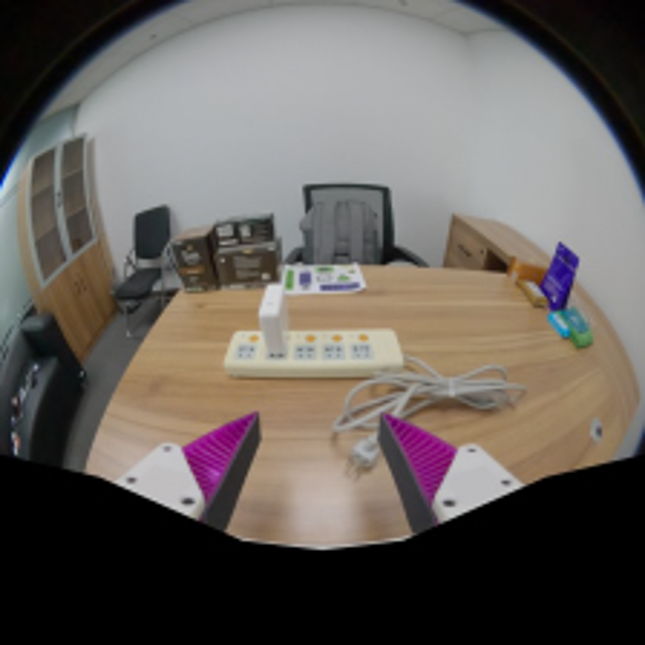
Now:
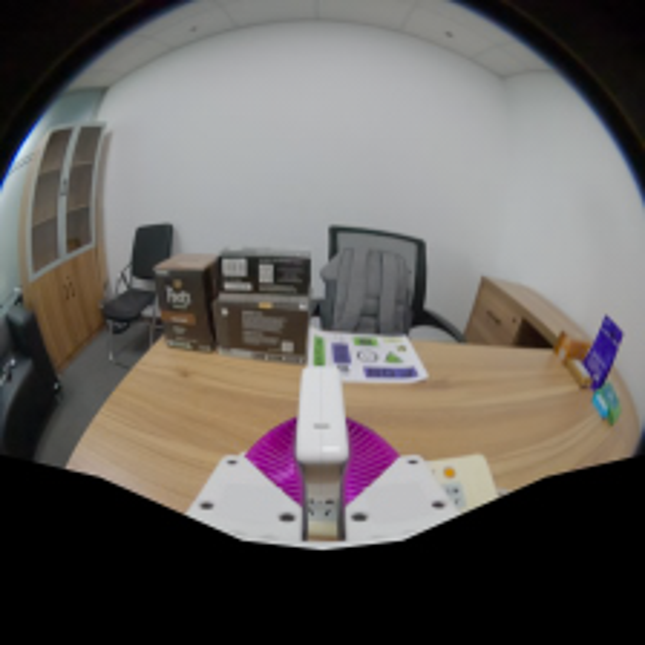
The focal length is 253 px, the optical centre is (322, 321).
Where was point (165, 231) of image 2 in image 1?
[162, 213]
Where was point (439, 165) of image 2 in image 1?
[404, 118]
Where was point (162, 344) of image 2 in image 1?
[181, 292]
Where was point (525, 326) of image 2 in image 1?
[491, 256]
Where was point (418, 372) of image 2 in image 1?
[360, 285]
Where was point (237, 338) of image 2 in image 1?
[233, 276]
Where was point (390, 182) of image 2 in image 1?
[359, 139]
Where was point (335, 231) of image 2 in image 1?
[309, 189]
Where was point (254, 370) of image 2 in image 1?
[246, 295]
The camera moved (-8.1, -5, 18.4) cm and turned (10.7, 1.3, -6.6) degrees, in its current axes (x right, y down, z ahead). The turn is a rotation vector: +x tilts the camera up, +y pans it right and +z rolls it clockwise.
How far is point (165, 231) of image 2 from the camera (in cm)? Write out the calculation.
Same point in image 1: (162, 213)
Lens distortion: too large to triangulate
Estimated depth ≈ 131.2 cm
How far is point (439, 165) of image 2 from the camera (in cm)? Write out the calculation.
Same point in image 1: (404, 118)
Lens distortion: too large to triangulate
Estimated depth ≈ 121.0 cm
